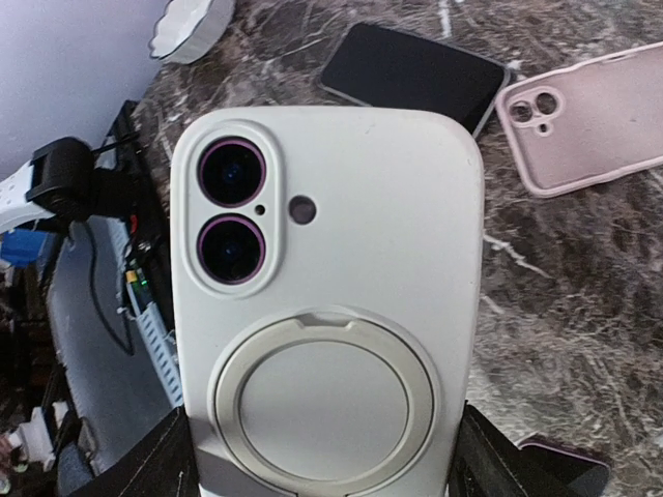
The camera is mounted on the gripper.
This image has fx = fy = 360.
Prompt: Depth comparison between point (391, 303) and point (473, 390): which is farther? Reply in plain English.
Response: Point (473, 390) is the more distant one.

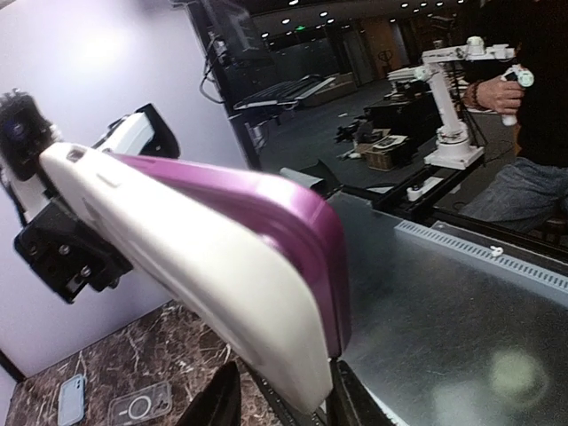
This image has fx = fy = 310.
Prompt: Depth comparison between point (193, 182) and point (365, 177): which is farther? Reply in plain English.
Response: Point (365, 177) is the more distant one.

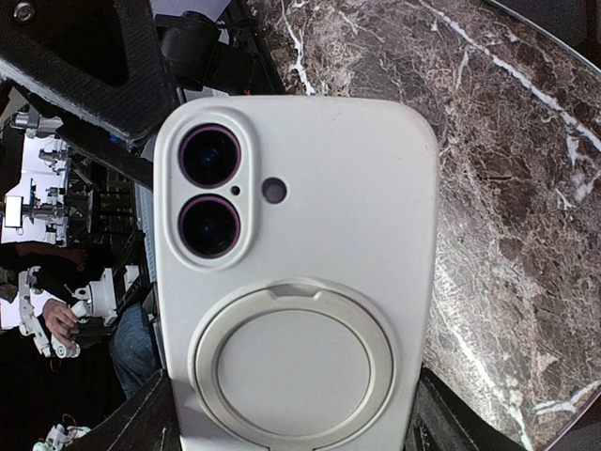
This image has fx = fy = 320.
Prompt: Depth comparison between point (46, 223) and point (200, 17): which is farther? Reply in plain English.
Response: Point (46, 223) is the more distant one.

